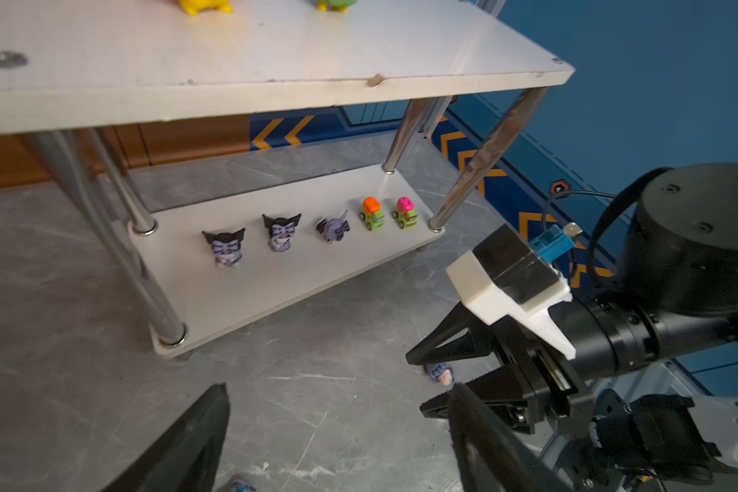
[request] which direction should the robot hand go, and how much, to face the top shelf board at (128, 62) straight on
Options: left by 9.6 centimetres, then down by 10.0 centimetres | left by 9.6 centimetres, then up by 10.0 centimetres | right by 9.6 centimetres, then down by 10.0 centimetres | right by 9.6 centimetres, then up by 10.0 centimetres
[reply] left by 9.6 centimetres, then up by 10.0 centimetres
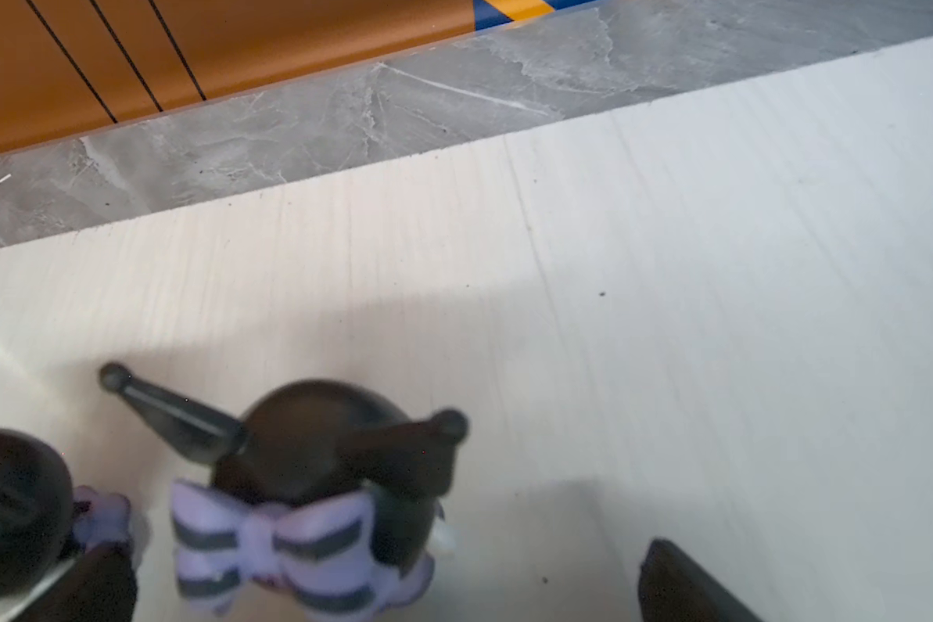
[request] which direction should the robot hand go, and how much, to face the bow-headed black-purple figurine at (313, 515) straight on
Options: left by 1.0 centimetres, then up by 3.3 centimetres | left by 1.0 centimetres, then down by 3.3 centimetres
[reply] left by 1.0 centimetres, then up by 3.3 centimetres
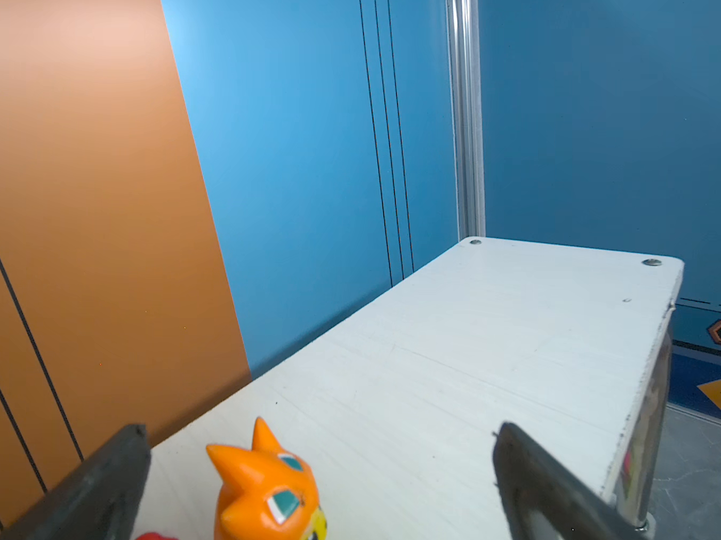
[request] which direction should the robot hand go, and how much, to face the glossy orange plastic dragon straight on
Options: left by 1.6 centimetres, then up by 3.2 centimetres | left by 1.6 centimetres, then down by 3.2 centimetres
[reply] left by 1.6 centimetres, then down by 3.2 centimetres
